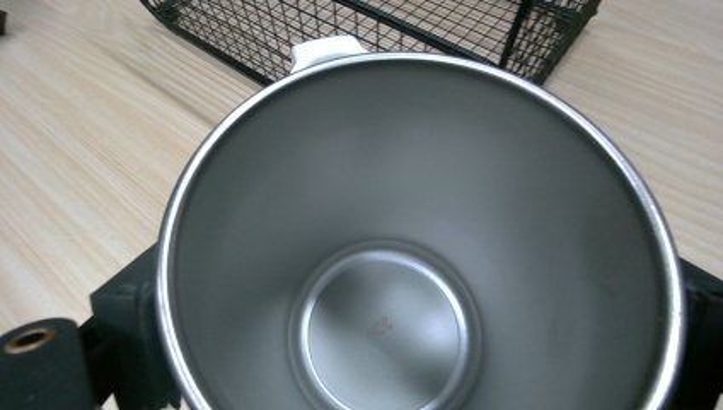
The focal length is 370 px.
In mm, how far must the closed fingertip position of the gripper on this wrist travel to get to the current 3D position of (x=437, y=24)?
256

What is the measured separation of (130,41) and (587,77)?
380mm

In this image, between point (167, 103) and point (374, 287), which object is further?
point (167, 103)

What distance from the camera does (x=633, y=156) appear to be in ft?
0.784

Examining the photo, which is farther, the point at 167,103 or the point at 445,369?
the point at 167,103

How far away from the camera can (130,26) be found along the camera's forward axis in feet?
1.104

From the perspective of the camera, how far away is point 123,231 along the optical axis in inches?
9.17

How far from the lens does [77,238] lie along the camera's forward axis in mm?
232

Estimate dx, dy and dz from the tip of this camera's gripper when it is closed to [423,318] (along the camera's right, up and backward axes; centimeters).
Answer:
(0.9, -2.5, 0.9)

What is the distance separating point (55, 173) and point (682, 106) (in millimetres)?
442

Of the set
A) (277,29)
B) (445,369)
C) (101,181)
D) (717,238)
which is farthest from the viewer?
(277,29)

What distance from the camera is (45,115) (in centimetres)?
28.7

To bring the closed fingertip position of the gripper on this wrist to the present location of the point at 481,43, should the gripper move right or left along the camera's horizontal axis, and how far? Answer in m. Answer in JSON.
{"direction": "right", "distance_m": 0.088}

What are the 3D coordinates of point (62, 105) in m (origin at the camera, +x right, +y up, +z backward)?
(-0.237, 0.079, -0.292)

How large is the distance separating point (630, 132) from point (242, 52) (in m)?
0.297

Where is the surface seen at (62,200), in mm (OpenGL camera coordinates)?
(-200, 3, -247)

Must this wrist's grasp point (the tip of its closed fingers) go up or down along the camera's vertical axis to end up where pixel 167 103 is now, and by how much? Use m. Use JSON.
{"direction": "up", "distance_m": 0.085}

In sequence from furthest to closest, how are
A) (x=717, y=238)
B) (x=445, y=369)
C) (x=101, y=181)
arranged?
(x=101, y=181) > (x=717, y=238) > (x=445, y=369)

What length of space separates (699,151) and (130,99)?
40.7cm

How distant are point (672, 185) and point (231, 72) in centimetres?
32.0

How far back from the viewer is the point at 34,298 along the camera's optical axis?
0.704 ft

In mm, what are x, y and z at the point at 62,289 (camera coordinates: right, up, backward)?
(-175, -50, -216)

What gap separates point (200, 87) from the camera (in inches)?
11.49

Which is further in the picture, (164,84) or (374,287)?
(164,84)

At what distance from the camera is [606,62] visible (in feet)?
0.923

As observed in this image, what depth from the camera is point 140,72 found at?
30.5 centimetres
